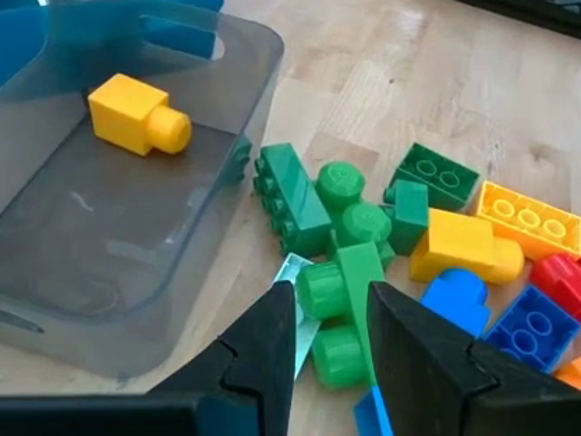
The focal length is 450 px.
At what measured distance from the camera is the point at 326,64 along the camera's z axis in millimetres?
386

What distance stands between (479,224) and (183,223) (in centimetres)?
16.9

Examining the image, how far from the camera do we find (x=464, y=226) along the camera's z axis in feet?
0.824

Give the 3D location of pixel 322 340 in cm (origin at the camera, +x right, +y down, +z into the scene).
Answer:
(1.4, 5.5, 20.3)

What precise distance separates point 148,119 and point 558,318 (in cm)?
25.5

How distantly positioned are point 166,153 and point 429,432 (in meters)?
0.260

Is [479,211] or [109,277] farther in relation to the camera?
[479,211]

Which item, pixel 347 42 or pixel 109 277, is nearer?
pixel 109 277

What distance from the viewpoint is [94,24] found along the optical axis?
275 mm

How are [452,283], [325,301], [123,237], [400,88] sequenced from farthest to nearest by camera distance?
[400,88] > [123,237] > [452,283] > [325,301]

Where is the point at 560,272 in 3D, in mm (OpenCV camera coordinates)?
(145, 29, 242)

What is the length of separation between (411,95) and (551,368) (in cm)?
23.6

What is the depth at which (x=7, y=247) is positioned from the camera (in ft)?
0.785

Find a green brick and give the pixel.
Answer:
[361, 279]

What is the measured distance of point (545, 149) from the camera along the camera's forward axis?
35.1cm

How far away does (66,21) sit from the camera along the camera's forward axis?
0.874 ft

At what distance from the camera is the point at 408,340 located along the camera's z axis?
78mm

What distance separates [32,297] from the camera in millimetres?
223
